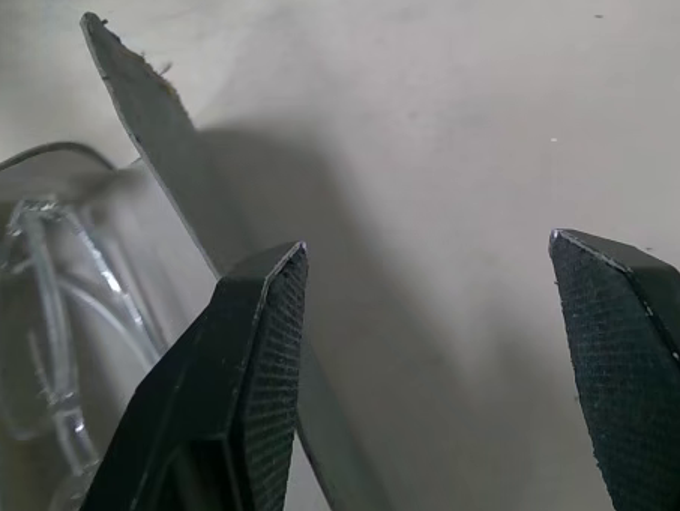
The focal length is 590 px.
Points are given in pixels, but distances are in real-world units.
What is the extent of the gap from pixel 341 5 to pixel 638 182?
0.315 feet

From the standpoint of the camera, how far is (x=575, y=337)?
0.093 metres

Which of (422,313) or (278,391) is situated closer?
(278,391)

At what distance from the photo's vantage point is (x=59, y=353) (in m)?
0.149

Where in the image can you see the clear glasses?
[45,316]

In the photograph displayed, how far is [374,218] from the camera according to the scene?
15.5 centimetres

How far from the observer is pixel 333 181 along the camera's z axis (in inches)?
6.28

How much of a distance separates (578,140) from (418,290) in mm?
56

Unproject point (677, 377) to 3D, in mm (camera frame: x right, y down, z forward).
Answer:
(36, 13, 62)

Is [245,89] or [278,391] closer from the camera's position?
[278,391]

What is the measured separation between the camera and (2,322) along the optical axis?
152 millimetres

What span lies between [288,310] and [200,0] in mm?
128

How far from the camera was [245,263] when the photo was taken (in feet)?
0.300

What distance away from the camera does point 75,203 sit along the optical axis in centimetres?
15.8

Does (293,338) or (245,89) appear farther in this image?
(245,89)

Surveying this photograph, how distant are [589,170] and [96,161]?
0.129 meters

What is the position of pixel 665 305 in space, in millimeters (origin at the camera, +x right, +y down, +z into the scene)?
(39, 6, 68)

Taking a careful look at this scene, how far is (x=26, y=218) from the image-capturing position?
15.9cm
